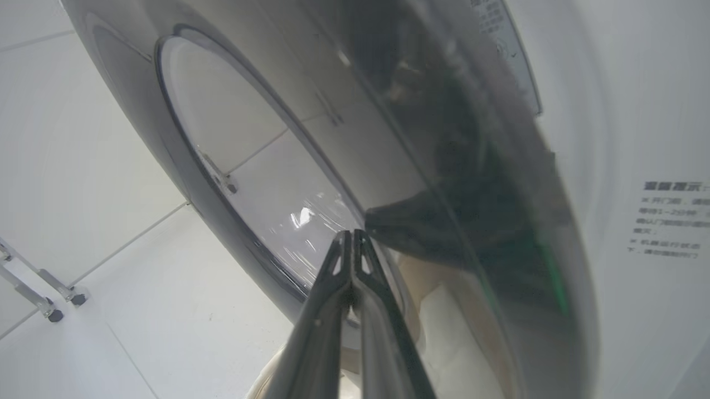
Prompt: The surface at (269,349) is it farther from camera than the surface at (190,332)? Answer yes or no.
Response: No

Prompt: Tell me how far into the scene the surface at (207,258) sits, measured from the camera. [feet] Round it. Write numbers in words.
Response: Four feet

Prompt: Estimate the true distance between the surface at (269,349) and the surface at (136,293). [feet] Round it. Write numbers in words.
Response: Three feet

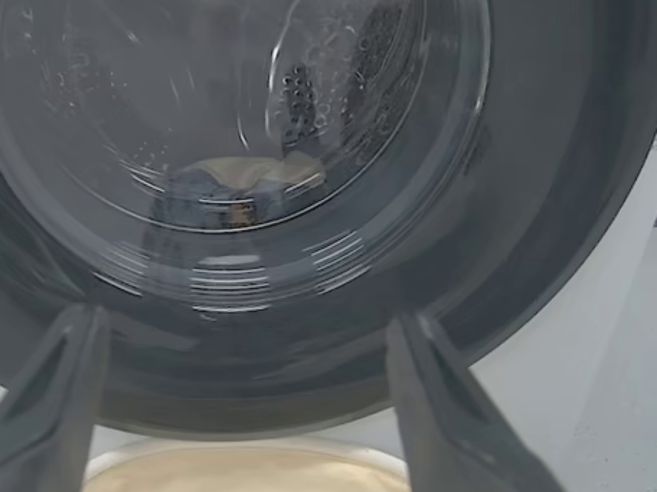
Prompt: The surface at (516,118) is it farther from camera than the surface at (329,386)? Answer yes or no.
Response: No

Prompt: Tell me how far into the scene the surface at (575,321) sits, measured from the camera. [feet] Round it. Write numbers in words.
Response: Two feet

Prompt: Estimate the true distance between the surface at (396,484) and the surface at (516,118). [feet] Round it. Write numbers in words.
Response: One foot

